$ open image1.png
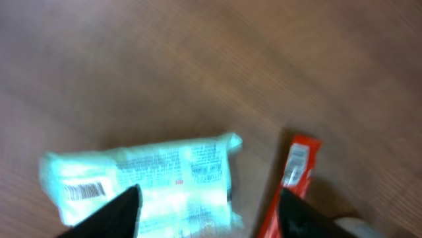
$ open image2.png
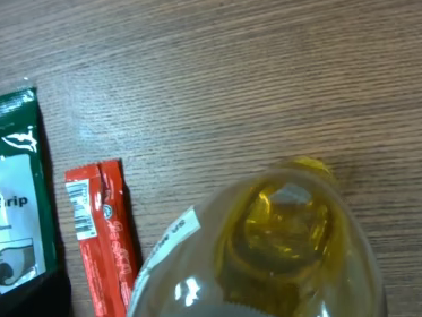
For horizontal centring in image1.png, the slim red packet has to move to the left.
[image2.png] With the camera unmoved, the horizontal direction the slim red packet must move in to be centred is right.
